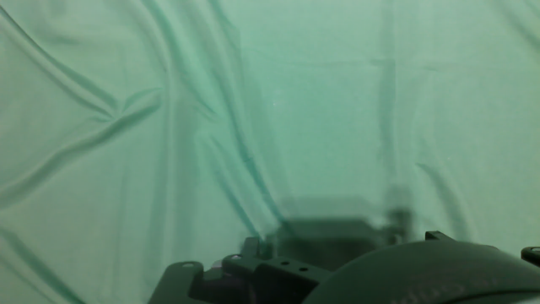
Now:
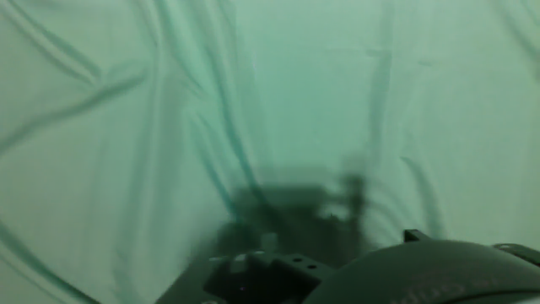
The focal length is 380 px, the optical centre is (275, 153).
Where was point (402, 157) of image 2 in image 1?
[417, 163]
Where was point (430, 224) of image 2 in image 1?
[456, 230]
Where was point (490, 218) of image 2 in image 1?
[518, 220]
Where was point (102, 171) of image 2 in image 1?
[122, 199]
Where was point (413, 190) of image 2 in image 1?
[433, 196]
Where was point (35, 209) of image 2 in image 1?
[60, 240]
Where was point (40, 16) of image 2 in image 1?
[58, 57]
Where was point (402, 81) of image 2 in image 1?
[410, 87]
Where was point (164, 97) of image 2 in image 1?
[177, 123]
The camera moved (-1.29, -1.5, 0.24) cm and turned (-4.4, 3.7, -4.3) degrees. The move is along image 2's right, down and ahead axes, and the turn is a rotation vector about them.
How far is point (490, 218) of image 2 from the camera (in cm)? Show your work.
Match in image 1: (518, 220)
Lens distortion: small
Corrected for the turn = (518, 220) rotated by (4.4, -3.7, 4.3) degrees = (478, 205)
Parallax in y = 205 − 218 = -13 px
Pixels from centre = 205 − 153 = 52 px
Depth = (focal length × move down − pixels from centre × move ahead) / parallax = (380 × (-1.5) − 52 × 0.24) / (-13) = (-570 − 12.48) / (-13) = -582.48 / (-13) = 44.8 cm
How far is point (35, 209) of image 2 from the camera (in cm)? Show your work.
Match in image 1: (60, 240)
Lens distortion: small
Corrected for the turn = (60, 240) rotated by (4.4, -3.7, 4.3) degrees = (24, 195)
Parallax in y = 195 − 209 = -14 px
Pixels from centre = 195 − 153 = 42 px
Depth = (focal length × move down − pixels from centre × move ahead) / parallax = (380 × (-1.5) − 42 × 0.24) / (-14) = (-570 − 10.08) / (-14) = -580.08 / (-14) = 41.4 cm
